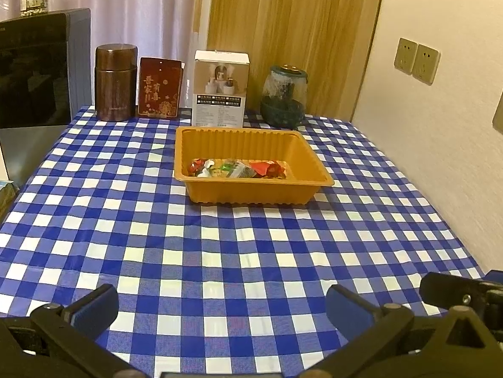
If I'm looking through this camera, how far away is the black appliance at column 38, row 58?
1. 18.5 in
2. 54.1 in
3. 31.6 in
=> 3.
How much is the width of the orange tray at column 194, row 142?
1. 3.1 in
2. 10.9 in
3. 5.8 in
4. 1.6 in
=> 2.
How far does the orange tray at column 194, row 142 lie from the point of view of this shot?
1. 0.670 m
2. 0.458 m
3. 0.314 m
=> 1.
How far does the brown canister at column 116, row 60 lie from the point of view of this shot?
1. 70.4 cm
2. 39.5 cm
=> 1.
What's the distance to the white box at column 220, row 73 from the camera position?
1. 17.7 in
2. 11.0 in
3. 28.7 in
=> 3.
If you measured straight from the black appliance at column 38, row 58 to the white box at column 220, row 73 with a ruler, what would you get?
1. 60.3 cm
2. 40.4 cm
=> 1.
